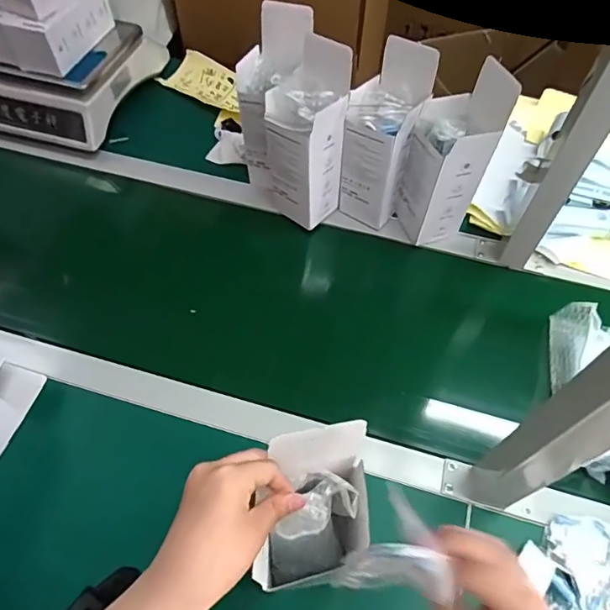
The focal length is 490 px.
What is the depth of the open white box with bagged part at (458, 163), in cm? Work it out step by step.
Edge pixels: (494, 57), (410, 241)
Physical span ≈ 26.8 cm
Span in the image = √((494 - 410)² + (241 - 57)²) = 202 px
Depth = focal length · physical span / span in the image = 490 · 26.8 / 202 = 65.0 cm
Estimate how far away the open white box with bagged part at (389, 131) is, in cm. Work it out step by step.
Edge pixels: (409, 39), (350, 216)
Physical span ≈ 25.4 cm
Span in the image = √((409 - 350)² + (216 - 39)²) = 187 px
Depth = focal length · physical span / span in the image = 490 · 25.4 / 187 = 66.6 cm
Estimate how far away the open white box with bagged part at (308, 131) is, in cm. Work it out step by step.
Edge pixels: (313, 32), (293, 221)
Physical span ≈ 25.8 cm
Span in the image = √((313 - 293)² + (221 - 32)²) = 190 px
Depth = focal length · physical span / span in the image = 490 · 25.8 / 190 = 66.5 cm
